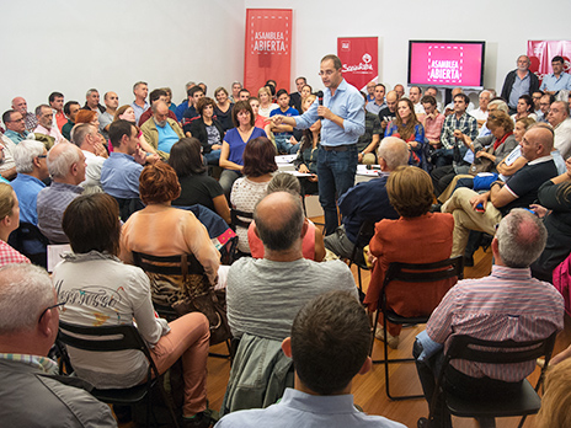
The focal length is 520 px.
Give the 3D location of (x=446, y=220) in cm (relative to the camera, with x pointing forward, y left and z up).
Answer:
(279, -87, -4)

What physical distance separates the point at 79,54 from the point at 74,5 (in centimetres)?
84

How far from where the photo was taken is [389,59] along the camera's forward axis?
38.4 ft

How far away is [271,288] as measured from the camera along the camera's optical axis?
1.91 metres

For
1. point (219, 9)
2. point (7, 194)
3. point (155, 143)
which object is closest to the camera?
point (7, 194)

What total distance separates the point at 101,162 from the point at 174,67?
300 inches

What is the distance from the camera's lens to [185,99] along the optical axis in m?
11.7

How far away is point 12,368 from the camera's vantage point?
1.47 meters

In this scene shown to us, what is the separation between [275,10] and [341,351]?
12241 millimetres

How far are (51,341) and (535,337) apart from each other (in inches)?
67.9

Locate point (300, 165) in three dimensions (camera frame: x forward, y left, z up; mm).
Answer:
(5963, -179, 558)

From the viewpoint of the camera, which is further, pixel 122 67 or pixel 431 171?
pixel 122 67

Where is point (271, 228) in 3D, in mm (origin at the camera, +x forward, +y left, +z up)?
(1911, 51, -52)

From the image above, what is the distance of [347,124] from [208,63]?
7971 mm

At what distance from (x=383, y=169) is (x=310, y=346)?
2772mm

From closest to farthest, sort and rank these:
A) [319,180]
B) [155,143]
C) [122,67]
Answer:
[319,180] < [155,143] < [122,67]

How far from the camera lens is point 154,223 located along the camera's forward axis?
2.69 m

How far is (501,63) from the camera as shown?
10.3m

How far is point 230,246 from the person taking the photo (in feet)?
11.2

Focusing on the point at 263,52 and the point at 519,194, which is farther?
the point at 263,52

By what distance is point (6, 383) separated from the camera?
1.45 metres

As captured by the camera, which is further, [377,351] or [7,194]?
[377,351]

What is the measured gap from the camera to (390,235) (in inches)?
108
